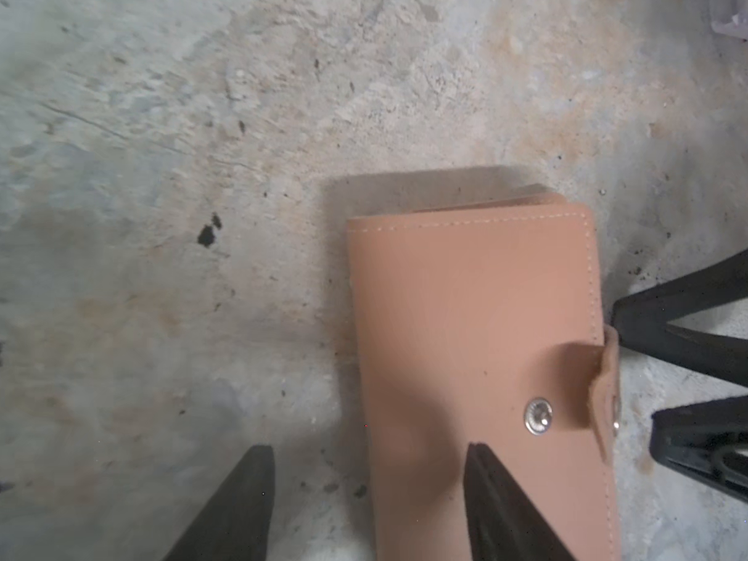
Q1. the tan-pink leather card holder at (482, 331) less than 2 in from the end effector fingertips
(1) No
(2) Yes
A1. 2

